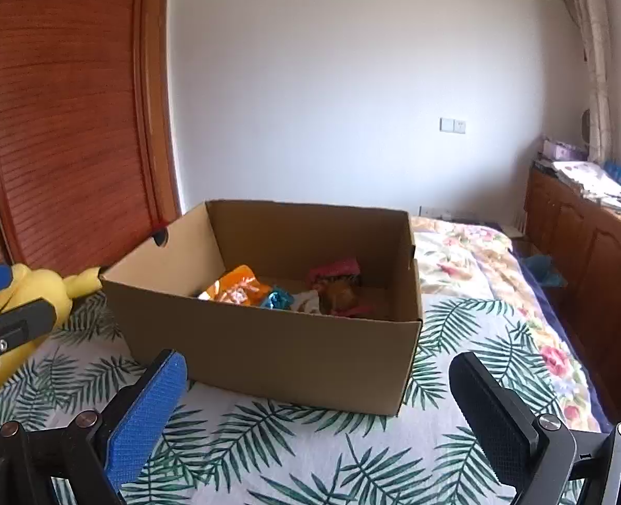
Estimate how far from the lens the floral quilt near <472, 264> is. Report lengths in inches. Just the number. 40.4
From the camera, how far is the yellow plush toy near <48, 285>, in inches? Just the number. 22.6
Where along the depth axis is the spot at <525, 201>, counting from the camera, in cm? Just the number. 179.8
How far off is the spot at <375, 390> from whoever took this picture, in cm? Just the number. 25.1
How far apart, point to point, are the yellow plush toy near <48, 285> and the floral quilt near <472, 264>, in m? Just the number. 1.284
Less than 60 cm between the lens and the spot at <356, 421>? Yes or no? Yes.
